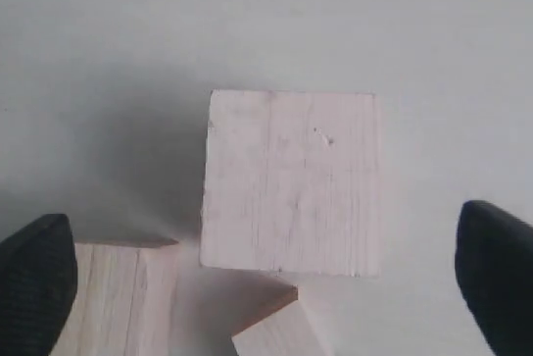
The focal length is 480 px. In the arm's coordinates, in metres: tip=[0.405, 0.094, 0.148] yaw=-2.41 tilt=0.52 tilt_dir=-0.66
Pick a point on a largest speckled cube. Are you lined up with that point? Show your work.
Largest speckled cube: pixel (290, 181)
Spot straight below the gripper: (276, 219)
Error right in the picture ≈ 0.006 m
Error up in the picture ≈ 0.016 m
Picture right, in the arm's axes = (cos(yaw), sin(yaw)) = (cos(-2.41), sin(-2.41)) = (-0.744, -0.668)
Picture up, in the arm's axes = (-sin(yaw), cos(yaw)) = (0.668, -0.744)
Move = error right * picture right + error up * picture up = 0.006 * (-0.744, -0.668) + 0.016 * (0.668, -0.744) = (0.006, -0.016) m
Target = tip + move = (0.405, 0.094) + (0.006, -0.016) = (0.411, 0.078) m
Distance to move = sqrt(0.006^2 + (-0.016)^2) = 0.017 m
Lined up (within 0.02 m)? 0.017 < 0.02, so yes
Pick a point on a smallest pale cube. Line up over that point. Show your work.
Smallest pale cube: pixel (283, 338)
Spot straight below the gripper: (276, 219)
Error right in the picture ≈ 0.003 m
Error up in the picture ≈ -0.061 m
Picture right, in the arm's axes = (cos(yaw), sin(yaw)) = (cos(-2.41), sin(-2.41)) = (-0.744, -0.668)
Picture up, in the arm's axes = (-sin(yaw), cos(yaw)) = (0.668, -0.744)
Move = error right * picture right + error up * picture up = 0.003 * (-0.744, -0.668) + (-0.061) * (0.668, -0.744) = (-0.043, 0.043) m
Target = tip + move = (0.405, 0.094) + (-0.043, 0.043) = (0.362, 0.137) m
Distance to move = sqrt((-0.043)^2 + 0.043^2) = 0.061 m
Lined up before moving (within 0.02 m)? 0.061 >= 0.02, so no
